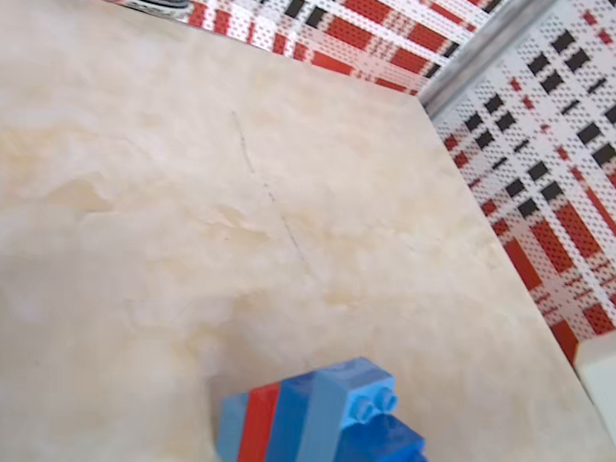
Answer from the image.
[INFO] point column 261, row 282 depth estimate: 36.0cm
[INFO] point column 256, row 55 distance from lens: 52.9cm
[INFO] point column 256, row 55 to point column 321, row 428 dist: 40.6cm
